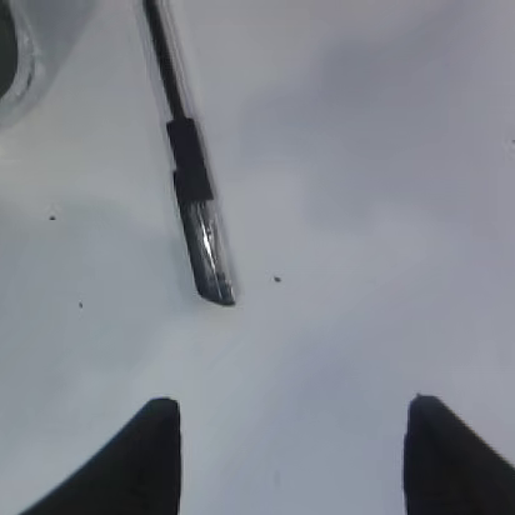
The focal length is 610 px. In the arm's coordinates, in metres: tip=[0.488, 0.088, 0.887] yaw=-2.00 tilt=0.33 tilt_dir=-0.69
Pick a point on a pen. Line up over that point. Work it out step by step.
Pen: at (188, 164)
Going straight down, the gripper lands at: (262, 351)
Error right in the image ≈ -0.028 m
Error up in the image ≈ 0.069 m
Image right, in the arm's axes = (cos(yaw), sin(yaw)) = (cos(-2.00), sin(-2.00)) = (-0.416, -0.909)
Image up, in the arm's axes = (-sin(yaw), cos(yaw)) = (0.909, -0.416)
Move = error right × image right + error up × image up = -0.028 × (-0.416, -0.909) + 0.069 × (0.909, -0.416) = (0.074, -0.003) m
Goal = tip + move = (0.488, 0.088) + (0.074, -0.003) = (0.562, 0.085) m
Distance to move = √(0.074² + (-0.003)²) = 0.074 m
Lined up before moving (within 0.02 m)? 0.074 ≥ 0.02, so no
